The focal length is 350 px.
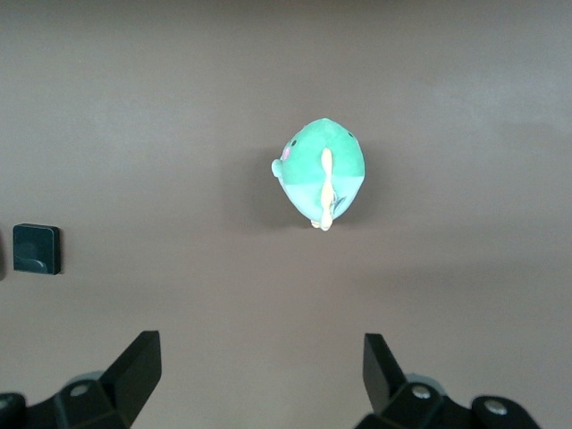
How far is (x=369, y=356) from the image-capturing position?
0.465 ft

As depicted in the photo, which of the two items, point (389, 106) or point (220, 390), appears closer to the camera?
point (389, 106)

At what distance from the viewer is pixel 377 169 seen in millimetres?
569

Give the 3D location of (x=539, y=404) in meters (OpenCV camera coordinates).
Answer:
(0.454, 0.341, 0.620)

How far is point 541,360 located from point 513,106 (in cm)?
44.5

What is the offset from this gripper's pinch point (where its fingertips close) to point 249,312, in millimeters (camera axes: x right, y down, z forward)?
(-57, 111, 449)

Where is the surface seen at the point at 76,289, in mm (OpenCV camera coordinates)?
(-381, 132, 617)

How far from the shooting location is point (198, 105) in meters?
0.56

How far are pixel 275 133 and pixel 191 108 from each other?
143mm

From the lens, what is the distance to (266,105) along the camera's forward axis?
1.835 ft

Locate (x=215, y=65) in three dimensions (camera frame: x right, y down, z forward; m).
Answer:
(-0.116, -0.241, 0.552)

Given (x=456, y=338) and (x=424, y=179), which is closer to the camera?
(x=424, y=179)

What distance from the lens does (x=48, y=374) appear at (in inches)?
25.32

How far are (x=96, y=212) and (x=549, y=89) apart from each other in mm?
771

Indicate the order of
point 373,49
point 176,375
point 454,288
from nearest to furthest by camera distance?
point 373,49, point 454,288, point 176,375

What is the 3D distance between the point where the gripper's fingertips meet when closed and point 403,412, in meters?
0.08

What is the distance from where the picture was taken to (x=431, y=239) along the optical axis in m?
0.58

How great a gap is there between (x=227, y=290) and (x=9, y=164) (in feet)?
1.41

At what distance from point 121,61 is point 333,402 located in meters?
0.70

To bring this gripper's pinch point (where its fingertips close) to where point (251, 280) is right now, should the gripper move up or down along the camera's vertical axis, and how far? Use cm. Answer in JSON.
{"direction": "down", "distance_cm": 5.2}

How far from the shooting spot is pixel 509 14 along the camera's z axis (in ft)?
1.74

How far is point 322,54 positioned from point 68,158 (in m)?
0.46

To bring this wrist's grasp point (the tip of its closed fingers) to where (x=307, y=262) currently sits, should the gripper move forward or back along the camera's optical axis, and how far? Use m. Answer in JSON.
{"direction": "forward", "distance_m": 0.432}

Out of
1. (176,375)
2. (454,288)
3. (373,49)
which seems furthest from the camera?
(176,375)

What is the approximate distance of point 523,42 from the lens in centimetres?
53.4

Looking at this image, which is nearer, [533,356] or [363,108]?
[363,108]

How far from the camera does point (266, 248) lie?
0.59 metres
